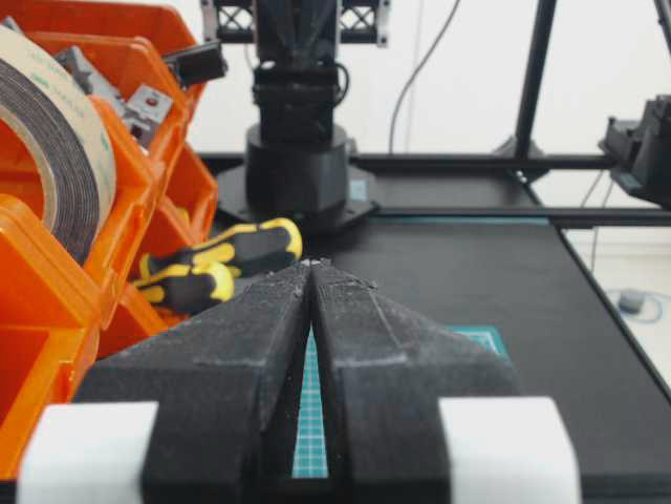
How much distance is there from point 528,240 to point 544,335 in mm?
713

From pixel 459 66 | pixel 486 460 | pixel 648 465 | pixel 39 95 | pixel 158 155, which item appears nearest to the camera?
pixel 486 460

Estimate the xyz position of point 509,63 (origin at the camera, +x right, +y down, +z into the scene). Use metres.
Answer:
(0.525, -0.519, 1.880)

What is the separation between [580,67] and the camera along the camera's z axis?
1.871 meters

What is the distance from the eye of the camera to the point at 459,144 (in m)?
1.997

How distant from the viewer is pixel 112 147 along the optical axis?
0.943ft

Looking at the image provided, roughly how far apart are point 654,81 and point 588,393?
2.101 m

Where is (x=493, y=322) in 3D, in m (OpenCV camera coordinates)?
(0.033, 0.014, 0.127)

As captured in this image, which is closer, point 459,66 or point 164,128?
point 164,128

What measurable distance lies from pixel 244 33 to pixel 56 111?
12.39 inches

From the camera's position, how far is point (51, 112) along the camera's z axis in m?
0.234

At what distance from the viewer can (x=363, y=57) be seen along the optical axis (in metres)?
1.750

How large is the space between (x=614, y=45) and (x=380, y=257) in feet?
4.770

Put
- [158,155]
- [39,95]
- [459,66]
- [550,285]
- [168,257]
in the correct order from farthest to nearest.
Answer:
[459,66] > [550,285] > [168,257] > [158,155] > [39,95]

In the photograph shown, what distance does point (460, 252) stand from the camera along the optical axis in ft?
2.498

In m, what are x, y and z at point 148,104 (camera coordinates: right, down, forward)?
(-0.098, -0.081, 0.376)

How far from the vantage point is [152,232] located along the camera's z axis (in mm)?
429

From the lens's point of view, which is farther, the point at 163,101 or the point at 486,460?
the point at 163,101

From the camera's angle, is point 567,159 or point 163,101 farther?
point 567,159

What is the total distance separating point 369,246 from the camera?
76.9 cm

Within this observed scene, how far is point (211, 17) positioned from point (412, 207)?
39.4 centimetres

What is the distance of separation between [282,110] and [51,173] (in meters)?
0.534

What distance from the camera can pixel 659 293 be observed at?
2058 mm
